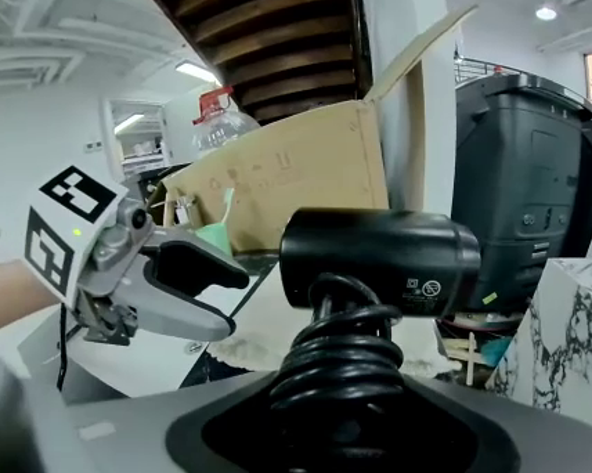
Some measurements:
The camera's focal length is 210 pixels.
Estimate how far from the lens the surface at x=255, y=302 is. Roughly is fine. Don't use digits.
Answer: thirty-one centimetres
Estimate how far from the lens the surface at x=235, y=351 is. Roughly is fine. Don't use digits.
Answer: twenty-one centimetres
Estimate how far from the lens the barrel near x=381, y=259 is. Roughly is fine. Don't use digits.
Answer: eleven centimetres
